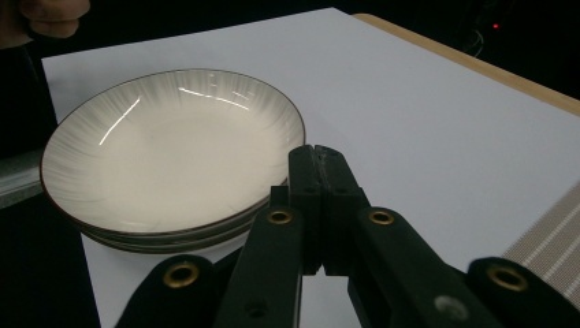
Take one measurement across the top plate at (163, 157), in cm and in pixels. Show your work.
Physical size: about 18.4 cm
Edges: (42, 173), (303, 129)
Apparent size = sqrt((303 - 42)^2 + (173 - 129)^2) = 265 px
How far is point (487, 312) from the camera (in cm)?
4.5
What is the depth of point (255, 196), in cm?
22.9
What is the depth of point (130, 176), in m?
0.24
